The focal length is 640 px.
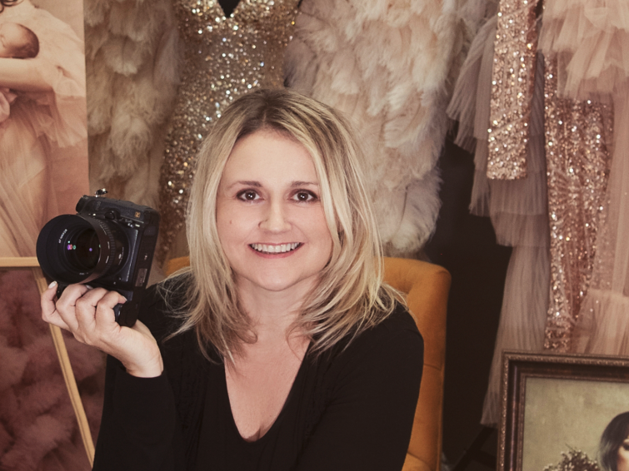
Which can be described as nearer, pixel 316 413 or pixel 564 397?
pixel 316 413

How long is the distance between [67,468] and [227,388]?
944mm

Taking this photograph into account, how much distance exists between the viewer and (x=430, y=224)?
5.66 ft

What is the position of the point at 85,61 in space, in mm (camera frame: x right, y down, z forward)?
(-585, -446, 1609)

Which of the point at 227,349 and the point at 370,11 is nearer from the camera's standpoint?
the point at 227,349

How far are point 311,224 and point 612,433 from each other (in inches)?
29.1

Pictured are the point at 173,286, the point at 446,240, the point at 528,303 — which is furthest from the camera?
the point at 446,240

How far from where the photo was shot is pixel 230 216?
1.05m

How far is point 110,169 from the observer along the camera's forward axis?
1.72 meters

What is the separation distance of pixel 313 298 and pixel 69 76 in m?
0.81

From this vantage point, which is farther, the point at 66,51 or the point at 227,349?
the point at 66,51

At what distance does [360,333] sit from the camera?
3.47 feet

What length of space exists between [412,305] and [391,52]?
651mm

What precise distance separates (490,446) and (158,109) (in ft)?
4.37

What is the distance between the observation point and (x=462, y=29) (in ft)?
5.40

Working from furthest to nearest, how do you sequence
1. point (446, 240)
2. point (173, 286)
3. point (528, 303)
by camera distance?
1. point (446, 240)
2. point (528, 303)
3. point (173, 286)

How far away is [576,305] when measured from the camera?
1456 mm

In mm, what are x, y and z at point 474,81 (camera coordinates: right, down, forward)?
(383, -370, 1579)

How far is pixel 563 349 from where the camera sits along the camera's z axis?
56.5 inches

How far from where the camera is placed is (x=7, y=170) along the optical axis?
1.39 m

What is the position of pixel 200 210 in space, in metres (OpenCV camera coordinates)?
(-0.20, -0.04, 1.10)

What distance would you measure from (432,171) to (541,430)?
0.71 m

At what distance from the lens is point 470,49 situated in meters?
1.59
